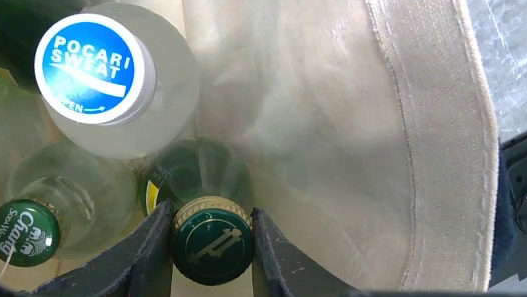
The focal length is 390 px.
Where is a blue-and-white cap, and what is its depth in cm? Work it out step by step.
Location: (95, 73)
Edges: (35, 69), (154, 69)
Span in pixels = 154 - 35 = 119 px
Real span ~ 3.1 cm
Distance = focal length * real span / span in pixels = 390 * 3.1 / 119 = 10.2 cm
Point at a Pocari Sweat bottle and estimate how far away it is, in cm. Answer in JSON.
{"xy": [117, 71], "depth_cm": 10.5}
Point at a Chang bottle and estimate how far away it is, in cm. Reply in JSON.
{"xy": [68, 210], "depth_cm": 16.1}
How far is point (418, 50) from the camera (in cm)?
9.9
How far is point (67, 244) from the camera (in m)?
0.163
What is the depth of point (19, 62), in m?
0.186
